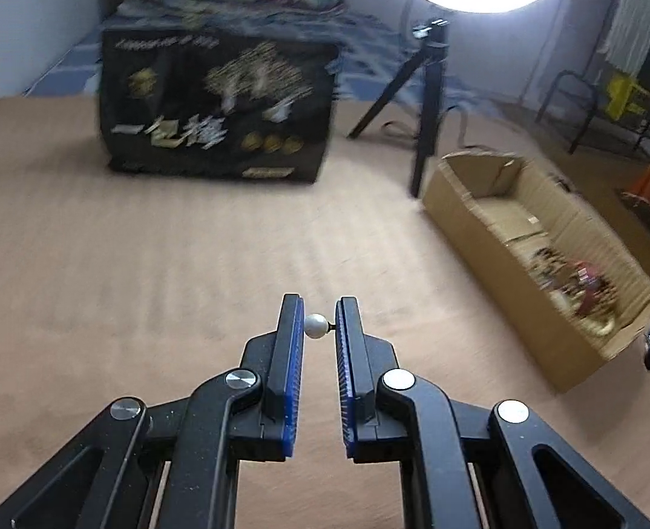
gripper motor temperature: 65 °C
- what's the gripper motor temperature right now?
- 65 °C
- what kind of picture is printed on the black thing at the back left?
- a pale gold tree design
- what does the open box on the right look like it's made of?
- it looks like it's made of brown cardboard.
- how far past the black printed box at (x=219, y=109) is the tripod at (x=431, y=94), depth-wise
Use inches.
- About 2.2 in
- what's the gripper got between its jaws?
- a small, shiny, pearl-like ball
